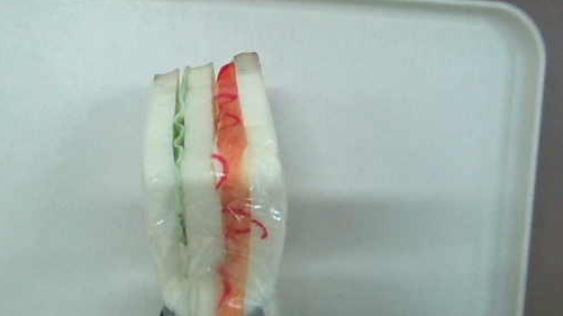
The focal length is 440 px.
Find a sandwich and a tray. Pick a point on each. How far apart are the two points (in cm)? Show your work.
Sandwich: at (214, 213), depth ≈ 13.3 cm
Tray: at (416, 168), depth ≈ 26.3 cm
Gap across the image ≈ 11.2 cm
Depth gap = 26.3 - 13.3 = 13.0 cm
Total distance = sqrt(gap across the image^2 + depth gap^2) = sqrt(11.2^2 + 13.0^2) = 17.2 cm
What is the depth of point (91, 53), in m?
0.237
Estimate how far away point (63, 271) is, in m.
0.244
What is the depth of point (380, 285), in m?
0.266
